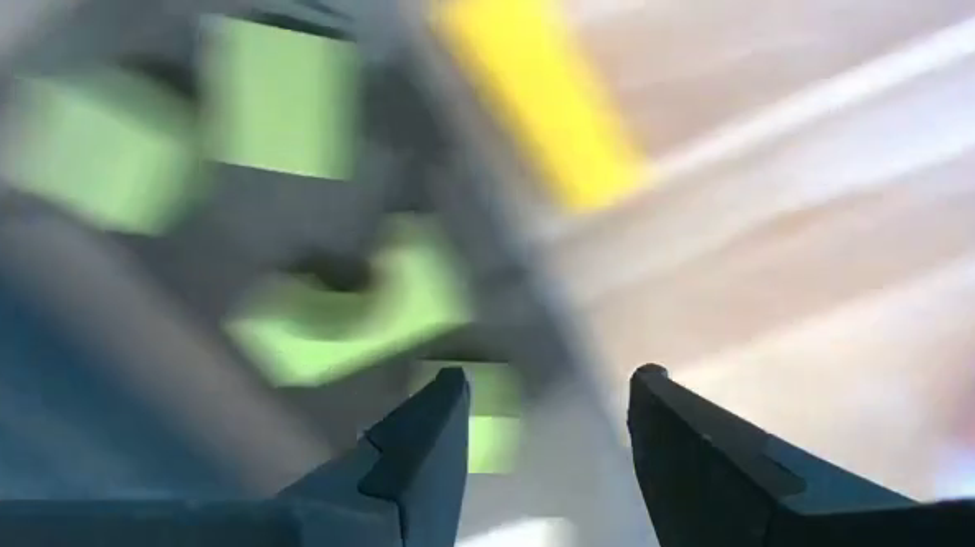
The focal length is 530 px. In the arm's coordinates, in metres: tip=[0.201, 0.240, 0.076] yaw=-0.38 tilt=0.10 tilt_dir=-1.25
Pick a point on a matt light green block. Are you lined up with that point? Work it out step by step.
Matt light green block: at (102, 150)
Going straight down, the gripper lands at: (506, 252)
Gap right in the image ≈ -0.109 m
Gap up in the image ≈ 0.043 m
Image right, in the arm's axes = (cos(yaw), sin(yaw)) = (cos(-0.38), sin(-0.38)) = (0.929, -0.371)
Image up, in the arm's axes = (-sin(yaw), cos(yaw)) = (0.371, 0.929)
Move = gap right · image right + gap up · image up = -0.109 · (0.929, -0.371) + 0.043 · (0.371, 0.929) = (-0.085, 0.080) m
Goal = tip + move = (0.201, 0.240) + (-0.085, 0.080) = (0.116, 0.320) m
Length of the move = √((-0.085)² + 0.080²) = 0.117 m
Lined up (within 0.02 m)? 0.117 ≥ 0.02, so no
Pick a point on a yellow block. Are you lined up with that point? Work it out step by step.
Yellow block: at (515, 50)
Going straight down, the gripper lands at: (506, 252)
Gap right in the image ≈ 0.002 m
Gap up in the image ≈ 0.065 m
Image right, in the arm's axes = (cos(yaw), sin(yaw)) = (cos(-0.38), sin(-0.38)) = (0.929, -0.371)
Image up, in the arm's axes = (-sin(yaw), cos(yaw)) = (0.371, 0.929)
Move = gap right · image right + gap up · image up = 0.002 · (0.929, -0.371) + 0.065 · (0.371, 0.929) = (0.026, 0.060) m
Goal = tip + move = (0.201, 0.240) + (0.026, 0.060) = (0.227, 0.300) m
Length of the move = √(0.026² + 0.060²) = 0.065 m
Lined up (within 0.02 m)? 0.065 ≥ 0.02, so no
